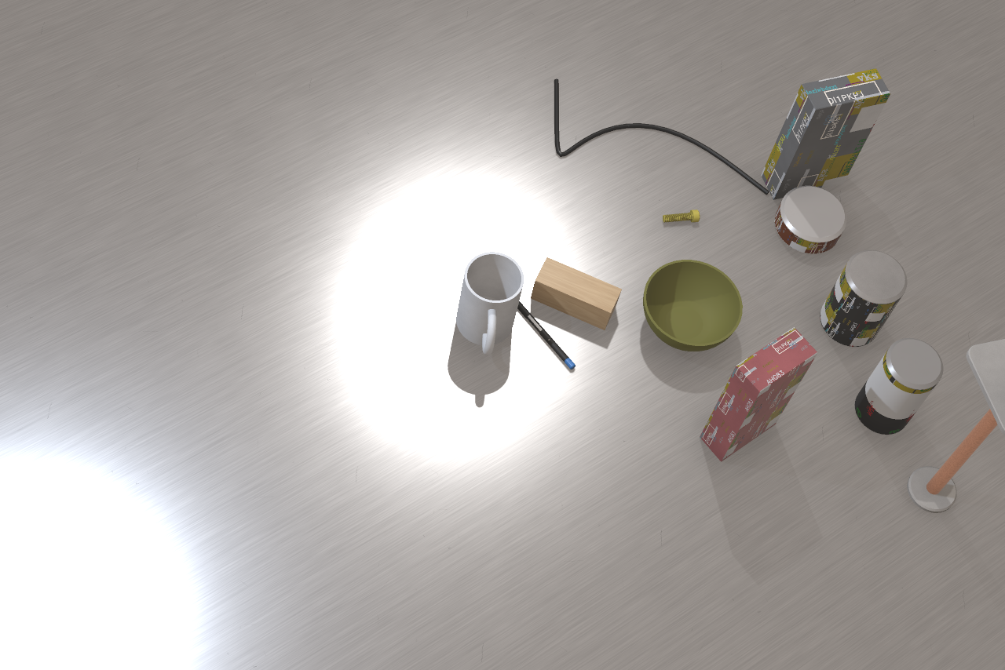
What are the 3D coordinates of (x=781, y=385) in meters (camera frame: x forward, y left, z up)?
(1.733, -0.302, -0.055)

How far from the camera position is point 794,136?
6.363 ft

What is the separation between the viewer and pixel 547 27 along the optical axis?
2133 millimetres

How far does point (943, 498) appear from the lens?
72.46 inches

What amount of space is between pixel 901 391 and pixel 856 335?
13.6 centimetres

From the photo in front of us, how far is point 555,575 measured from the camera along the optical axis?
1.744 meters

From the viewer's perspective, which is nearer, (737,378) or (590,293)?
(737,378)

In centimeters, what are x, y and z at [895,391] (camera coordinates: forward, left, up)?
(179.7, -44.1, -6.3)

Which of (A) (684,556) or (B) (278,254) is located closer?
(A) (684,556)

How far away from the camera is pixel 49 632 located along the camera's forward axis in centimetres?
164.5

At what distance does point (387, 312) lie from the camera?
188.4 centimetres

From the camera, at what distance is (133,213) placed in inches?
75.18

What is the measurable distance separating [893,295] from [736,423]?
256 mm

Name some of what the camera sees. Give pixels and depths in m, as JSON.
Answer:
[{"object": "bolt", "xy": [682, 216], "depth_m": 1.991}, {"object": "block", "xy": [575, 293], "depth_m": 1.880}]

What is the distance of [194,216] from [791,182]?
73.8 cm

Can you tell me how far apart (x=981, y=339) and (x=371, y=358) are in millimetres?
749

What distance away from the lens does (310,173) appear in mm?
1969
